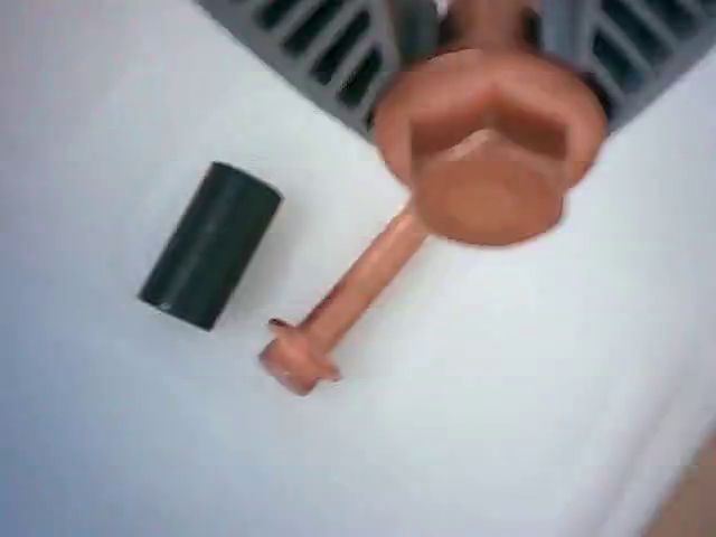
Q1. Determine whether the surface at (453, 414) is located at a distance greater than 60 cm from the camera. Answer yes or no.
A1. No.

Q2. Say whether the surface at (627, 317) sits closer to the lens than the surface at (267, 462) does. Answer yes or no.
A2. Yes.

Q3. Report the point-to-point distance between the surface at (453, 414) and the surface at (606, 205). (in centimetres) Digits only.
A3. 13

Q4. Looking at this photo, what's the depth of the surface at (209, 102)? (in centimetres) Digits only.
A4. 29

